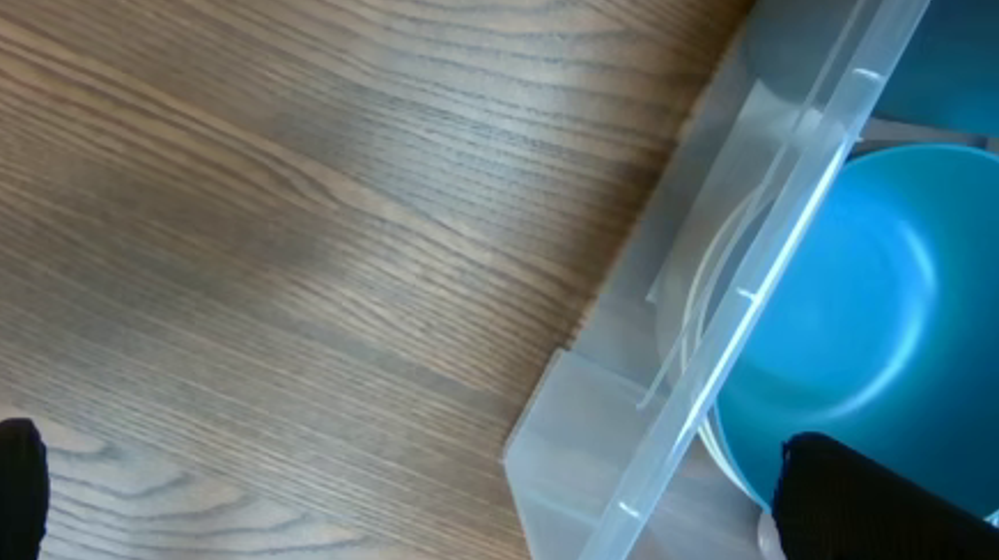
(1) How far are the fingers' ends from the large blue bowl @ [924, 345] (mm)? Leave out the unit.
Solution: 364
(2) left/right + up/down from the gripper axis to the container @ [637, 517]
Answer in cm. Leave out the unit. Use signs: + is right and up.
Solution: [+7.2, -12.8]
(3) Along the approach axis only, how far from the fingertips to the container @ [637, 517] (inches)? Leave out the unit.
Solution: 3.9
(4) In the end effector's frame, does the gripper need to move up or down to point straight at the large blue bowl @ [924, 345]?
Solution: down
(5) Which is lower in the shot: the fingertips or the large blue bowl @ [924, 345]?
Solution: the fingertips
